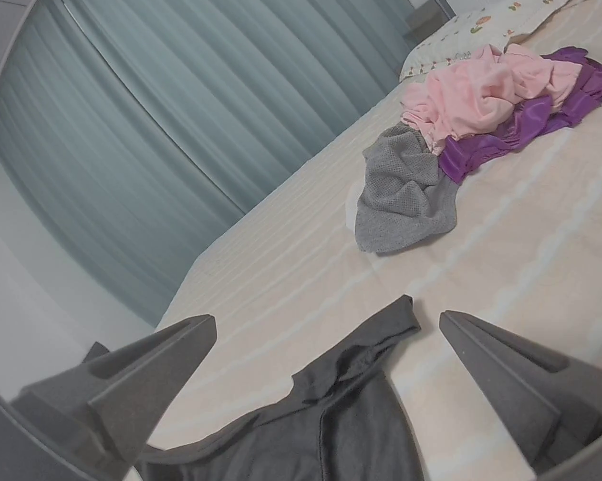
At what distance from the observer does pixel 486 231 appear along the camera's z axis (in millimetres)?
216

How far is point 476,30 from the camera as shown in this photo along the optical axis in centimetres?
40.9

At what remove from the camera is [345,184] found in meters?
0.591

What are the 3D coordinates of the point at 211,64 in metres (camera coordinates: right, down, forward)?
(-0.544, -0.985, 1.160)

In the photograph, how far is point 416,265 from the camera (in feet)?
0.863

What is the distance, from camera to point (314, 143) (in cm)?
140.5

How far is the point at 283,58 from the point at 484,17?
1067 mm

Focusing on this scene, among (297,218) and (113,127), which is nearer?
(297,218)

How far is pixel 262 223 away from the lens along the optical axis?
922 millimetres

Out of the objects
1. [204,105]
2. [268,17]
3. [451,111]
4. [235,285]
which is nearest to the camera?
[451,111]

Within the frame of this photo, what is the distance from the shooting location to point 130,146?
1.400 metres

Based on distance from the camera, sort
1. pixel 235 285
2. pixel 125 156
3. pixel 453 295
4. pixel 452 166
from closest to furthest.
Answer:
1. pixel 453 295
2. pixel 452 166
3. pixel 235 285
4. pixel 125 156

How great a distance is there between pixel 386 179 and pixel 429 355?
20.6 cm

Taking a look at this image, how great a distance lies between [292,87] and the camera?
1.240 m

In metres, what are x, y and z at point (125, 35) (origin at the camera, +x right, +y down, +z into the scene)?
(-1.145, -1.206, 1.023)

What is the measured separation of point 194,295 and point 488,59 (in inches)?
41.42

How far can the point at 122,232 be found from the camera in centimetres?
174.1

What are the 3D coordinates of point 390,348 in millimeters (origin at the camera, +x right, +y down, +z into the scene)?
(74, 94, 198)

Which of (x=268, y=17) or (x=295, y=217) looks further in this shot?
(x=268, y=17)

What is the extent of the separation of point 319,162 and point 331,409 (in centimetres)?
90.6

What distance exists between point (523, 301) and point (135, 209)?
6.724ft

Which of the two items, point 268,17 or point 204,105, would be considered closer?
point 268,17

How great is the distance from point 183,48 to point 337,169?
4.118ft
